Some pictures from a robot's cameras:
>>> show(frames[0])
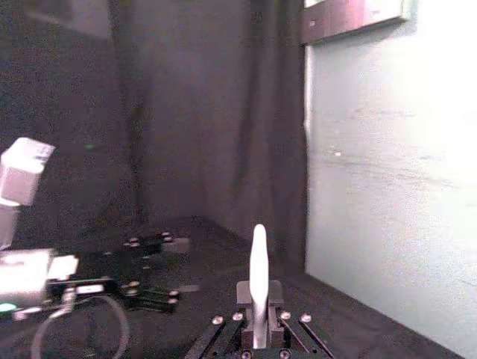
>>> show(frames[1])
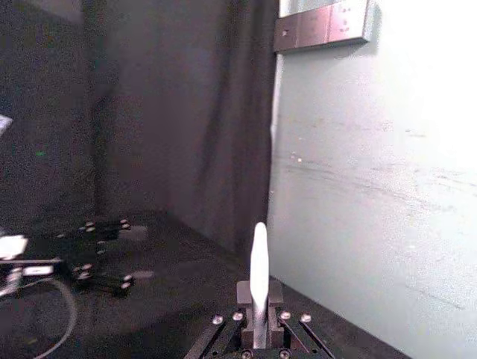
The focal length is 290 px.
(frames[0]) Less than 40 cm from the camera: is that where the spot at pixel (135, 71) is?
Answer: No
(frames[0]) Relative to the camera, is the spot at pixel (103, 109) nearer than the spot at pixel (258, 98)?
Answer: Yes
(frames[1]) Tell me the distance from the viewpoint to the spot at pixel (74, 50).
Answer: ~64 cm
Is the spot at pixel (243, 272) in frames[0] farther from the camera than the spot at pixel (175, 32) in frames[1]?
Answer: No
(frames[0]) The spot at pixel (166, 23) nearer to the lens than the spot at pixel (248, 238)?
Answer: Yes
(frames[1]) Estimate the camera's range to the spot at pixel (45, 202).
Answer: ~68 cm
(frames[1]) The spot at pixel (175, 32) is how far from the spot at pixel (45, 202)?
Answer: ~52 cm
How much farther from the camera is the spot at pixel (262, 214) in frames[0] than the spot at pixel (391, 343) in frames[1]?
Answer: 23 cm
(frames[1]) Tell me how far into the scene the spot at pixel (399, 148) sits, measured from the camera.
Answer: ~64 cm
